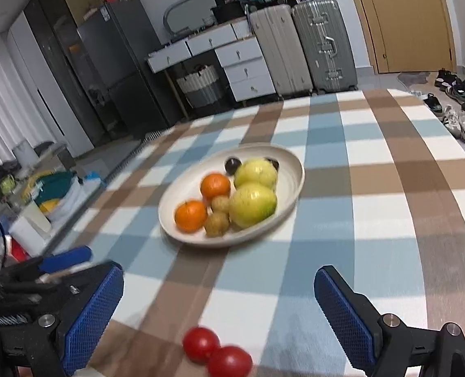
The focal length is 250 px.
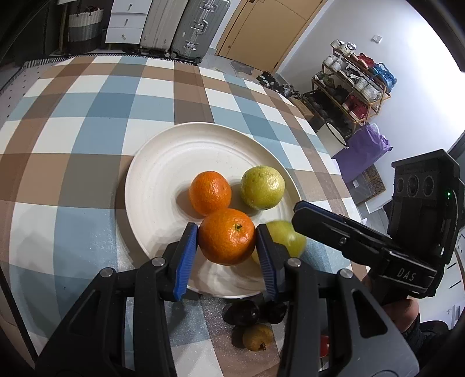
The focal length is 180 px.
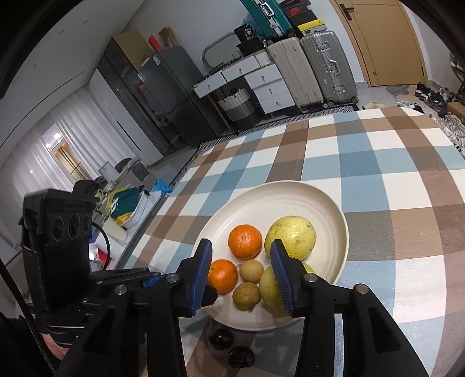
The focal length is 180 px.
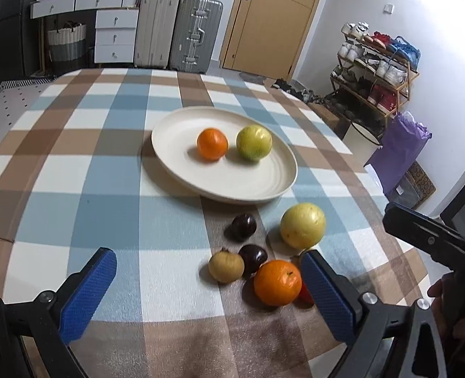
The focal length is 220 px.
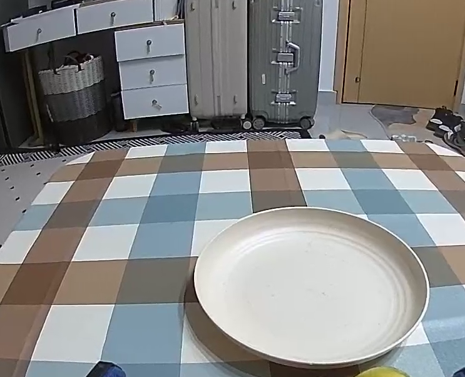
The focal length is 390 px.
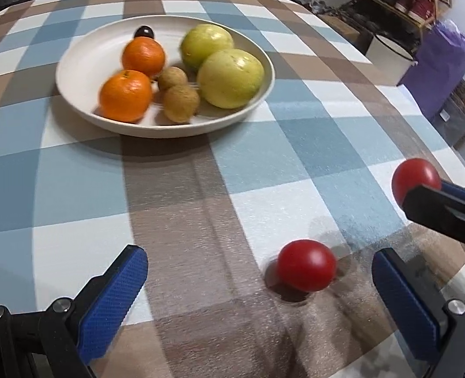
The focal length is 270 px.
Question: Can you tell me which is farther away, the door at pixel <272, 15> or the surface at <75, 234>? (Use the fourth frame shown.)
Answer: My answer is the door at pixel <272, 15>.

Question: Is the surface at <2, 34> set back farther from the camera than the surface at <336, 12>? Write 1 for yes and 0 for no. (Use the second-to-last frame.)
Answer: 0

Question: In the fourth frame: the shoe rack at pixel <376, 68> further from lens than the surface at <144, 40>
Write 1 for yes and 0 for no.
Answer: 0

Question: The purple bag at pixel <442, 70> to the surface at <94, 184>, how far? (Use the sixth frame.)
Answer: That's roughly 1.71 meters.

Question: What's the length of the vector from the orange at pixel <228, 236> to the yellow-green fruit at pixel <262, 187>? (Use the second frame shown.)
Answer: They're about 0.10 meters apart.

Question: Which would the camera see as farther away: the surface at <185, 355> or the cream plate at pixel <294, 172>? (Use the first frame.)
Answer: Probably the cream plate at pixel <294, 172>.

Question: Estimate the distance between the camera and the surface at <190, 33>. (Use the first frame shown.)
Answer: 2.06 meters from the camera.

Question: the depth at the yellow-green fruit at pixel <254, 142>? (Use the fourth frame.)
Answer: The camera is 0.33 meters from the yellow-green fruit at pixel <254, 142>.

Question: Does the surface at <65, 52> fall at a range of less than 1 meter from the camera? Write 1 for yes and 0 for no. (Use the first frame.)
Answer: 0

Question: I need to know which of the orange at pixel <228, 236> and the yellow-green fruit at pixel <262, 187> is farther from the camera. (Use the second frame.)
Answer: The yellow-green fruit is the more distant one.

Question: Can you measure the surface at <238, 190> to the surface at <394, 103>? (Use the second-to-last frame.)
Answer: Looks like 2.76 meters.

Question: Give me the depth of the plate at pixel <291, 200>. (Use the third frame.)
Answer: Close to 0.25 meters.

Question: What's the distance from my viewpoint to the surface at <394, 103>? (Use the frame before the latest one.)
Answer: Estimated at 2.91 meters.

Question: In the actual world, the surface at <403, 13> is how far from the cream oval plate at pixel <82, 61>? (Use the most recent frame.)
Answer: That's roughly 1.85 meters.

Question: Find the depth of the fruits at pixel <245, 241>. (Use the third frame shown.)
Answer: I'd say 0.20 meters.

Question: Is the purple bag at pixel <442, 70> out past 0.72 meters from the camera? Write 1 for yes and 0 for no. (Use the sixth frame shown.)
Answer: 1

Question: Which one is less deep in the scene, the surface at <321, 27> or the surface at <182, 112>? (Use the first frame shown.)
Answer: Going with the surface at <321, 27>.

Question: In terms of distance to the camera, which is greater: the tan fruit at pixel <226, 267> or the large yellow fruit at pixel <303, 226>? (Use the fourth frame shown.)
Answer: The large yellow fruit is the farther one.

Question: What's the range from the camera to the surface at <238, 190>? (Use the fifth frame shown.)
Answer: It's about 0.58 meters away.

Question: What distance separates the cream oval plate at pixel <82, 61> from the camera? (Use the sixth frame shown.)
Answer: It's about 0.25 meters away.

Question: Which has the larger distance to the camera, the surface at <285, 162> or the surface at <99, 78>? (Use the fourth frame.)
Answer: The surface at <99, 78> is further.

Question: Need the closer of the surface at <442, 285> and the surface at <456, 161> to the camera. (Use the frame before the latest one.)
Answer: The surface at <442, 285>, by the look of it.

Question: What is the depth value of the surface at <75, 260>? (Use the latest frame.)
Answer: About 0.15 meters.

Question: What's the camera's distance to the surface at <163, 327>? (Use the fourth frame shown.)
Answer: Depth: 0.16 meters.

